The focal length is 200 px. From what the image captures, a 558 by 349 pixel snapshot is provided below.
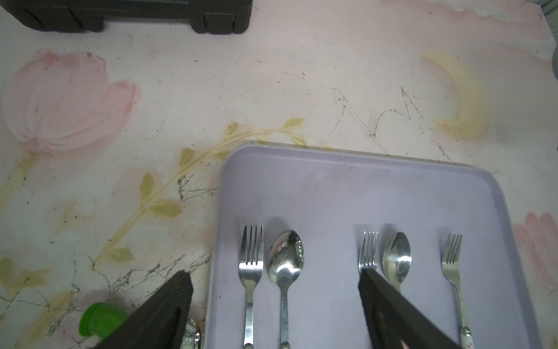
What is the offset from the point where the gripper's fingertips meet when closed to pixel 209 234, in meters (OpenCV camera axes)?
(-0.066, 0.009, 0.100)

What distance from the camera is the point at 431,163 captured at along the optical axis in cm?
25.9

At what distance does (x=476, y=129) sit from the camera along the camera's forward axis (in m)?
0.31

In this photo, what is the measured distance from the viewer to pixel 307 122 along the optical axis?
25.0cm

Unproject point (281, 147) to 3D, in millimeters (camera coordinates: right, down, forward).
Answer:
(6, -24, 220)

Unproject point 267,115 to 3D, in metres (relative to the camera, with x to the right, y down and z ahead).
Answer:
(-0.010, -0.064, 0.240)

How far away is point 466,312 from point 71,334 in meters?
0.40

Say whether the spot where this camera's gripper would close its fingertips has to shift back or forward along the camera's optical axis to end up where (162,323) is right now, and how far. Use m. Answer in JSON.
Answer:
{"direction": "back", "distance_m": 0.022}

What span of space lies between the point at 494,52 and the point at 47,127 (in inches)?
27.09

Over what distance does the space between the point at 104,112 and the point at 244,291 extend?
22.1 cm

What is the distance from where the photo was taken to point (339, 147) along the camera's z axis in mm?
251

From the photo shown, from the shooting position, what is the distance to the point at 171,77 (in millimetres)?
226

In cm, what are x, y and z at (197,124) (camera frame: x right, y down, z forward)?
(-8.8, -4.8, 21.9)

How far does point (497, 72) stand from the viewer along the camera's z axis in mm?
361

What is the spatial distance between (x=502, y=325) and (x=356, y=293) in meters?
0.20

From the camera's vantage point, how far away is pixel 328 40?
29.2cm

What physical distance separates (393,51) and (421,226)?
0.26m

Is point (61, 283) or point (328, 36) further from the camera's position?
point (328, 36)

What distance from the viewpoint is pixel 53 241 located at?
0.17m

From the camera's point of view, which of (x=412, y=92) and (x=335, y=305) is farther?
(x=412, y=92)

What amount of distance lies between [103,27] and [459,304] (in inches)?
20.12

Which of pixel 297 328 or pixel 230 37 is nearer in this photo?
pixel 297 328

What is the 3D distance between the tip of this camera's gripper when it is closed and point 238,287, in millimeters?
111

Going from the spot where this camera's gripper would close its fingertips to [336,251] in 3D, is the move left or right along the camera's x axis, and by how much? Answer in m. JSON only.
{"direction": "right", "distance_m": 0.067}

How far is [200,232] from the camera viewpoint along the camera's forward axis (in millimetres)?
194
